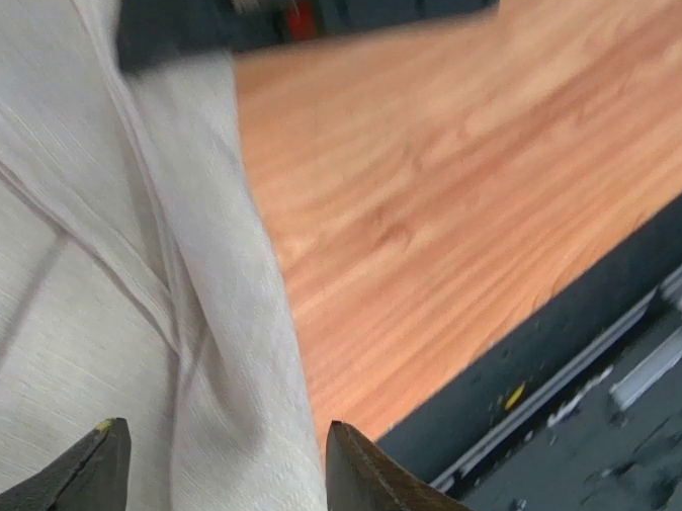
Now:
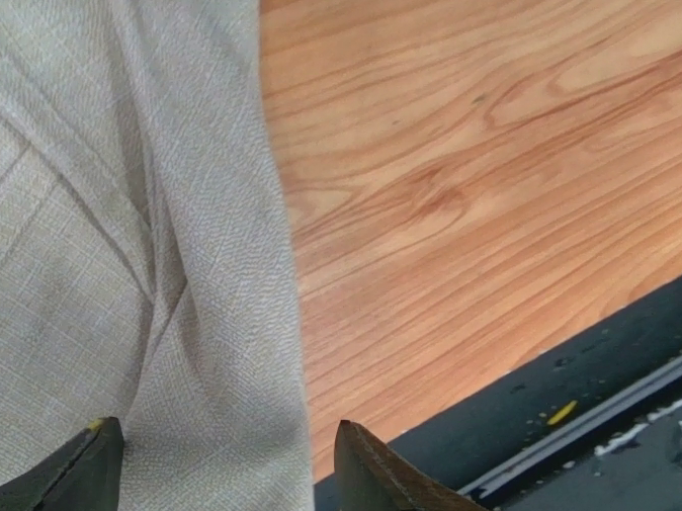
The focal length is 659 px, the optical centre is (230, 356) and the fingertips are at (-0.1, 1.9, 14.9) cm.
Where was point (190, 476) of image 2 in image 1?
[234, 487]
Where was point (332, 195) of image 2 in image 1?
[305, 241]
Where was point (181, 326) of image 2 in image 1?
[206, 367]
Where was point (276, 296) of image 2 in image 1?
[281, 331]
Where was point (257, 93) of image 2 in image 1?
[244, 174]
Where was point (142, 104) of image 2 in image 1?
[159, 195]
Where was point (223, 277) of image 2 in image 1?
[240, 323]
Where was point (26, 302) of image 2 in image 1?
[76, 361]
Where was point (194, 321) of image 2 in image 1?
[218, 361]
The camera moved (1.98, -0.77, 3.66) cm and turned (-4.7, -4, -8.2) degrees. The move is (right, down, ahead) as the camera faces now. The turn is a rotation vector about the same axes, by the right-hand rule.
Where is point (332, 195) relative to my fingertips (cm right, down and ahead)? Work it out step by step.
Same point in image 1: (305, 241)
Lens distortion: small
Without the rotation = (305, 241) rotated by (4.7, 4, 8.2) degrees = (374, 199)
Shift in x = 374 - 332 = 42 px
Pixels from centre = 374 - 230 = 144 px
Depth = (focal length * move right - pixels from centre * move ahead) / shift = (659 * 1.98 - 144 * 3.66) / 42 = (1304.82 - 527.04) / 42 = 777.78 / 42 = 18.5 cm
Right of the camera = (x - centre x) * depth / focal length = (332 - 230) * 18.5 / 659 = 2.9 cm
Down from the camera = (y - centre y) * depth / focal length = (195 - 356) * 18.5 / 659 = -4.5 cm
Offset = (right, down, depth) - fingertips = (2.9, -4.5, 18.5) - (-0.1, 1.9, 14.9) = (3.0, -6.4, 3.6) cm
Would closing now pinch that exact spot? no
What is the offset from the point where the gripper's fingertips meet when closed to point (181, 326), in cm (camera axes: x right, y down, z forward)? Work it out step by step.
Same point in image 1: (206, 367)
Lens distortion: small
Without the rotation = (206, 367) rotated by (4.7, 4, 8.2) degrees = (254, 313)
Shift in x = 254 - 181 = 73 px
Pixels from centre = 254 - 230 = 24 px
Depth = (focal length * move right - pixels from centre * move ahead) / shift = (659 * 1.98 - 24 * 3.66) / 73 = (1304.82 - 87.84) / 73 = 1216.98 / 73 = 16.7 cm
Right of the camera = (x - centre x) * depth / focal length = (181 - 230) * 16.7 / 659 = -1.2 cm
Down from the camera = (y - centre y) * depth / focal length = (326 - 356) * 16.7 / 659 = -0.8 cm
Offset = (right, down, depth) - fingertips = (-1.2, -0.8, 16.7) - (-0.1, 1.9, 14.9) = (-1.1, -2.7, 1.8) cm
Would closing now pinch that exact spot? no
